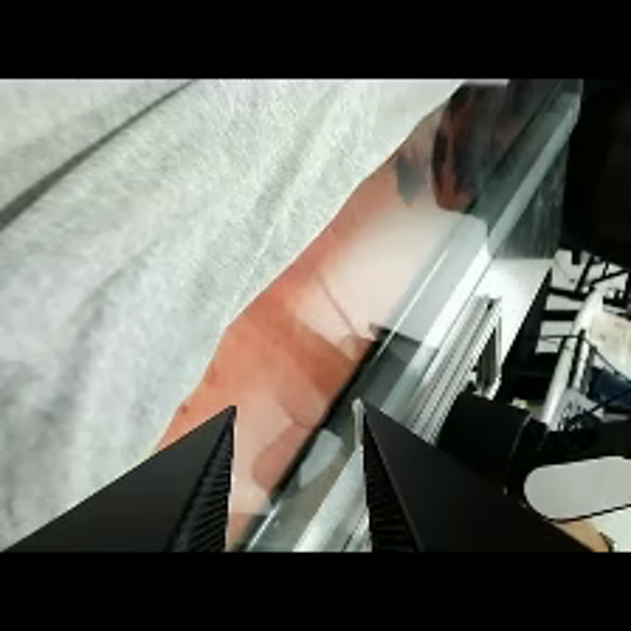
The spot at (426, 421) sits 64.5 cm from the camera.
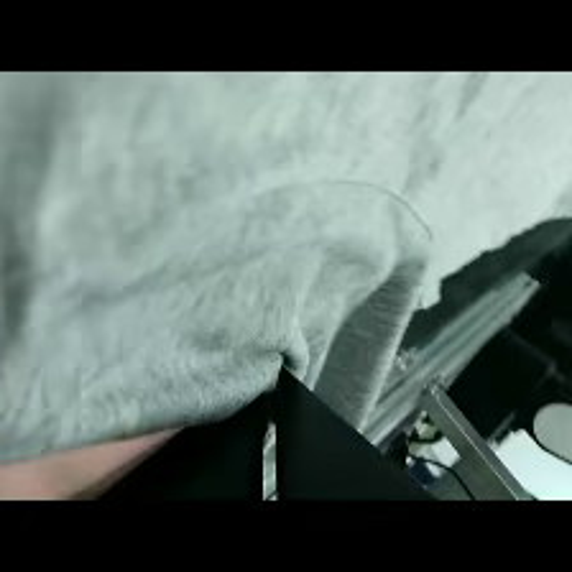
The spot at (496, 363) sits 66.3 cm from the camera.
